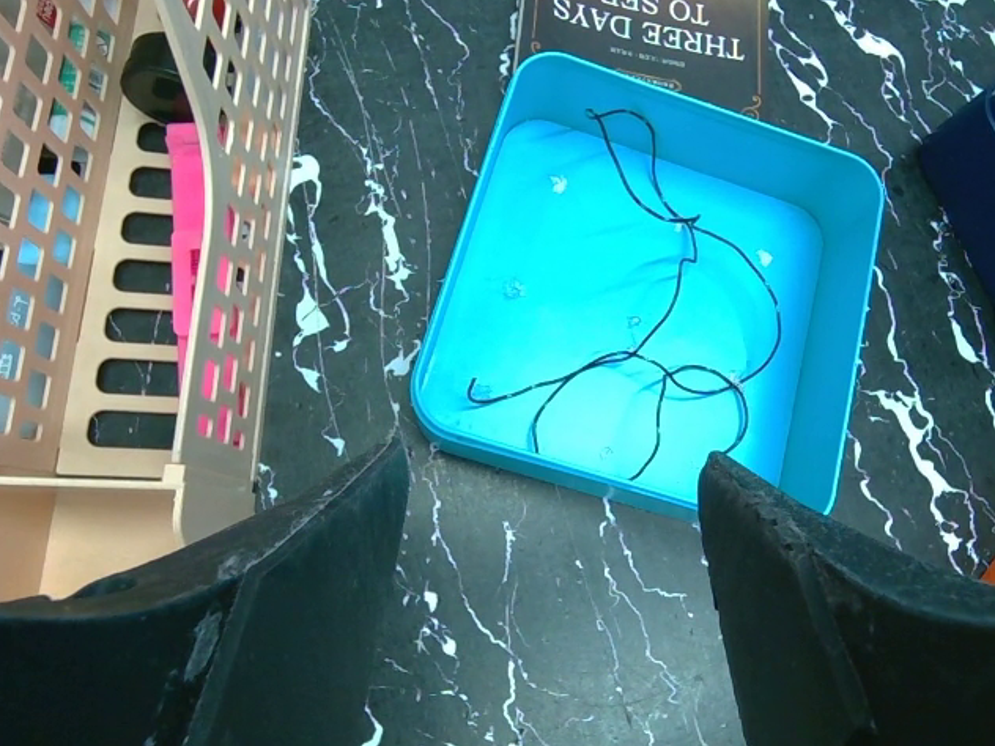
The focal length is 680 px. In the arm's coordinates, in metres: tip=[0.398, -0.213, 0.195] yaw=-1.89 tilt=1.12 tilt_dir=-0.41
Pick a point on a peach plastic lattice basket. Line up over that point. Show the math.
Peach plastic lattice basket: pixel (38, 507)
Where the gripper would land: (488, 505)
Gap right in the picture ≈ -0.185 m
Gap up in the picture ≈ -0.004 m
Picture right, in the arm's axes = (cos(yaw), sin(yaw)) = (cos(-1.89), sin(-1.89)) = (-0.314, -0.949)
Picture up, in the arm's axes = (-sin(yaw), cos(yaw)) = (0.949, -0.314)
Move = gap right · picture right + gap up · picture up = -0.185 · (-0.314, -0.949) + (-0.004) · (0.949, -0.314) = (0.054, 0.177) m
Target = tip + move = (0.398, -0.213) + (0.054, 0.177) = (0.452, -0.036) m
Distance to move = √(0.054² + 0.177²) = 0.185 m
Lined up to begin with (within 0.02 m)? 0.185 ≥ 0.02, so no
